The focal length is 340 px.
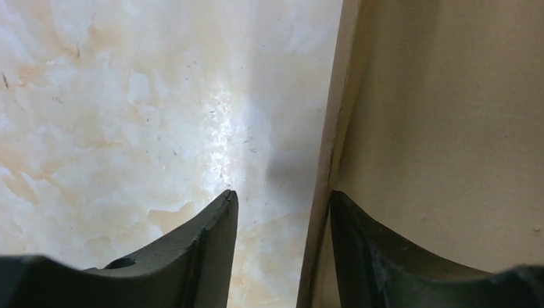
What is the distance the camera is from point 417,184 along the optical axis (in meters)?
0.149

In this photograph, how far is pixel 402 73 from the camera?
141mm

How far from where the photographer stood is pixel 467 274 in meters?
0.059

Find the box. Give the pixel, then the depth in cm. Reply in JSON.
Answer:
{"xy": [477, 125], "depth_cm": 13.7}

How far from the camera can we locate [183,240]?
0.298ft

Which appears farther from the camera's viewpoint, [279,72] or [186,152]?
[186,152]

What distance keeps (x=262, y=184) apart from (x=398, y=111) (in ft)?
0.241

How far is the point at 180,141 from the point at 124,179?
0.144ft

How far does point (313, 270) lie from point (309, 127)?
0.069 metres

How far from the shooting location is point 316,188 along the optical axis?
16.3 centimetres

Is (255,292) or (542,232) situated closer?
(542,232)

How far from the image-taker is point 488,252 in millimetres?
147

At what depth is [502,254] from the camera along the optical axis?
0.478ft

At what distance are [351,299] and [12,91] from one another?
0.218 metres

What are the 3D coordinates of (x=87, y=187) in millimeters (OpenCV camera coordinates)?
(-109, 20, 202)

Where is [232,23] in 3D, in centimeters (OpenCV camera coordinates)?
(-1.8, -6.0, 15.7)

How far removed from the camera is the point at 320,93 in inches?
6.03

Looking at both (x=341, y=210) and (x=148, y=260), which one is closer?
(x=148, y=260)
